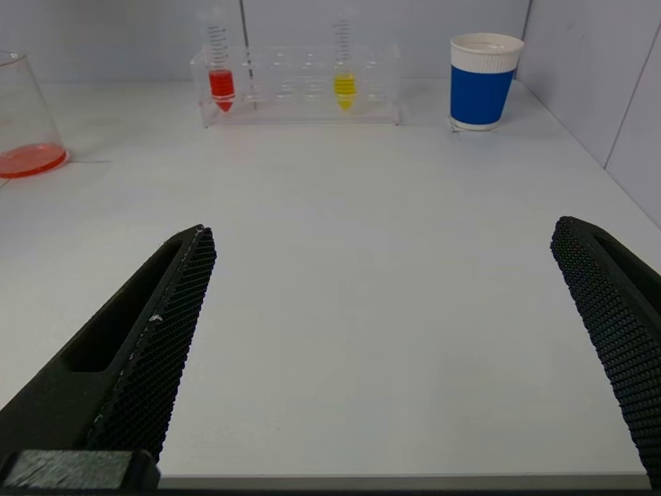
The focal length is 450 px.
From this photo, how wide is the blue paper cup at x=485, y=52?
I'd estimate 6.2 centimeters.

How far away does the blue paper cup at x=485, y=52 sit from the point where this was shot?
45.4 centimeters.

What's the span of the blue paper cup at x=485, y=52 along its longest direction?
11.1 centimeters.

